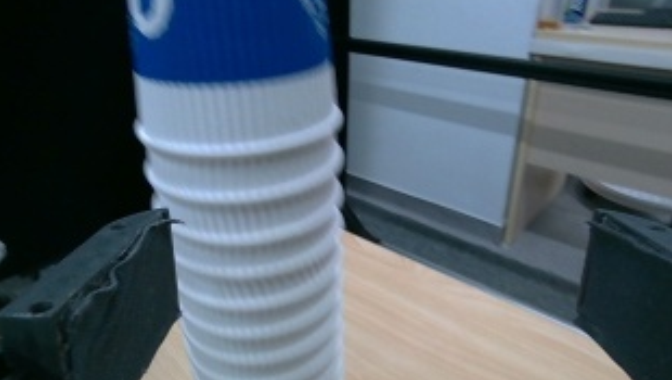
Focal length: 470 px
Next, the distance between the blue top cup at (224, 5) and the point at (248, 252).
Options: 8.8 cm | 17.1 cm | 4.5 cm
8.8 cm
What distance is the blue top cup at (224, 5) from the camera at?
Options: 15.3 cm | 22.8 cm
15.3 cm
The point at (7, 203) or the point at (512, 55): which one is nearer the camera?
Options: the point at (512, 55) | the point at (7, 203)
the point at (7, 203)
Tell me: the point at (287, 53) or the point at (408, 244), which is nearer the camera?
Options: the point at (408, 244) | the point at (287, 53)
the point at (287, 53)
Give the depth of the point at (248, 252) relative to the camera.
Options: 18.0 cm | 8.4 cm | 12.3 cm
18.0 cm
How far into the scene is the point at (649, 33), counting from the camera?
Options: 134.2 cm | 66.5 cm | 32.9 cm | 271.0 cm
134.2 cm
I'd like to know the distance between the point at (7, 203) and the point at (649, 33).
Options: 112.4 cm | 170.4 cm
170.4 cm
